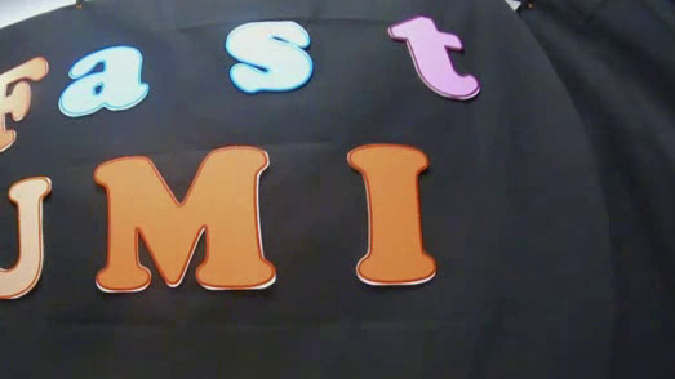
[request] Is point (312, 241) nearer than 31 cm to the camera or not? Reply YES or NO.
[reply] NO
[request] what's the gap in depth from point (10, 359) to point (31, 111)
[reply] About 22.1 cm
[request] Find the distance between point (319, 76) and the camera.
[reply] About 91.4 cm
